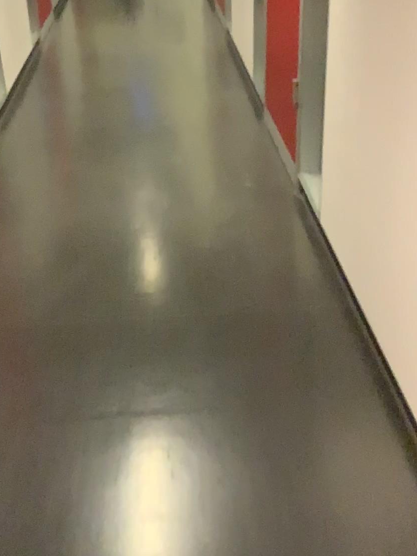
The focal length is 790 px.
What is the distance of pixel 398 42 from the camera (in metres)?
1.90

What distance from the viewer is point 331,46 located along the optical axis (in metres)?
2.71

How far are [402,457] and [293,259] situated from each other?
3.52 feet

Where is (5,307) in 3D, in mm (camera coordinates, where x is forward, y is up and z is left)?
(2685, -103, 696)

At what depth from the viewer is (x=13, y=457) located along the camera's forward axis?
2.03 metres

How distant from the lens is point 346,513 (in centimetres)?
185

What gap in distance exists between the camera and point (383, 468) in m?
1.97

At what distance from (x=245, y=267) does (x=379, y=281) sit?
81 cm

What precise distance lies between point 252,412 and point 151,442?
294 mm

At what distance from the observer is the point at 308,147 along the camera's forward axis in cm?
322

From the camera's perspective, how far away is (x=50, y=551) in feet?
5.81

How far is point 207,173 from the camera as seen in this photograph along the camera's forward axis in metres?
3.72

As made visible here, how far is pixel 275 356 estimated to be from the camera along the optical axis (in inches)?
94.7

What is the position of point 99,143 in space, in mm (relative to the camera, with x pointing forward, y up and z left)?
(4130, 715, 581)

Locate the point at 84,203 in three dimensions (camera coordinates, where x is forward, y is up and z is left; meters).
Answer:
(3.44, 0.33, 0.55)

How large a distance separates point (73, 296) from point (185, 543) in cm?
116
